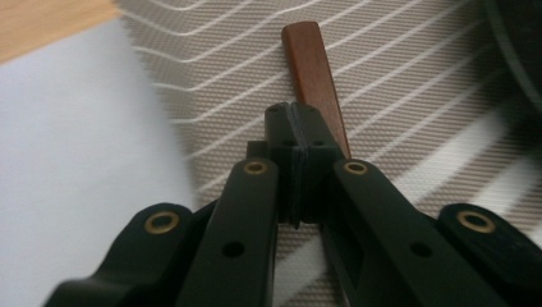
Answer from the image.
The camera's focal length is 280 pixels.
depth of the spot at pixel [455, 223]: 6.1 cm
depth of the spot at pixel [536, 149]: 11.8 cm
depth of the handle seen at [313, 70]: 11.3 cm
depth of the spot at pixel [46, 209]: 9.9 cm
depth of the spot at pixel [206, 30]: 12.3 cm
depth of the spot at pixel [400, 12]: 13.4 cm
